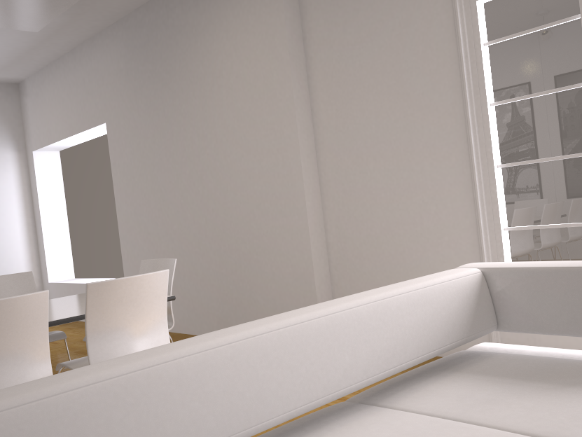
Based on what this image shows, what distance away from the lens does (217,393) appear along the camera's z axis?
1548 mm

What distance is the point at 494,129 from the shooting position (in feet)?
13.3

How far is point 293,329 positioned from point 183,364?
0.37 m

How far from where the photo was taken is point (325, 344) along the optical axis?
5.99ft

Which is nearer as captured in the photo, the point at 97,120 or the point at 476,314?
the point at 476,314

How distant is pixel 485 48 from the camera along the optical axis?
4039 millimetres

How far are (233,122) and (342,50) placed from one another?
129 cm

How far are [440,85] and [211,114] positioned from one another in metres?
2.39

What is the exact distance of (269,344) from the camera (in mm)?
1695

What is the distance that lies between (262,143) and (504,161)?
84.4 inches

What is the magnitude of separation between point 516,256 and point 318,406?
2.65 metres

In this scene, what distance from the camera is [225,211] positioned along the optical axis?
5854 millimetres

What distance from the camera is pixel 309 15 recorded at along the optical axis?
5.08 meters

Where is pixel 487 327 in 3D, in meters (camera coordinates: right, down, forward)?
(0.76, 0.42, 2.41)

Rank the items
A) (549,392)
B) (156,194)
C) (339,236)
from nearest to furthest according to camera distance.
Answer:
(549,392) → (339,236) → (156,194)

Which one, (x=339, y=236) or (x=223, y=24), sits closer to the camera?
(x=339, y=236)

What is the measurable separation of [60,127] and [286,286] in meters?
4.63

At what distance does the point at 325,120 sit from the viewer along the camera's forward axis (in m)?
5.06

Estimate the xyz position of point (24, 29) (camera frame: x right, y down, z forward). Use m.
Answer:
(-2.72, -1.94, 6.38)

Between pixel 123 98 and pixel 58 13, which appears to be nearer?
pixel 58 13

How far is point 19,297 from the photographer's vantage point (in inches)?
111

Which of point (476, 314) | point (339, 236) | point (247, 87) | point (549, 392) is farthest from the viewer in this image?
point (247, 87)

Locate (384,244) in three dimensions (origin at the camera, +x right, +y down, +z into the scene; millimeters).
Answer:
(716, 195, 4731)
